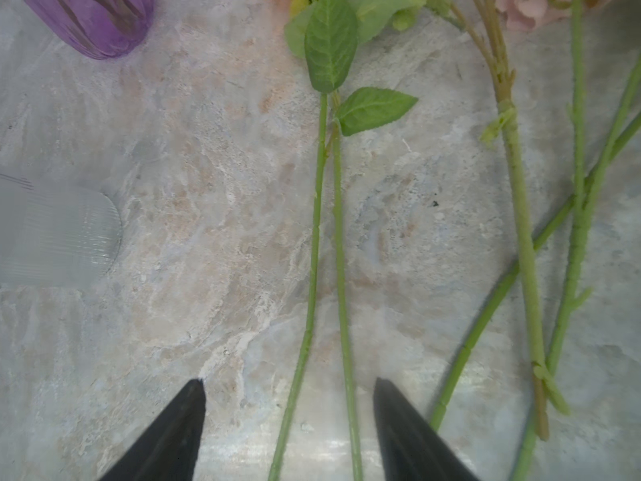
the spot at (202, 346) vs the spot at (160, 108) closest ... the spot at (202, 346)
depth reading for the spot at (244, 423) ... 19.0 centimeters
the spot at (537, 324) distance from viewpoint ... 16.6 centimeters
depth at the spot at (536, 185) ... 18.9 centimeters
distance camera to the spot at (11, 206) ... 16.7 centimeters
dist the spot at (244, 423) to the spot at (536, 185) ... 24.6 centimeters
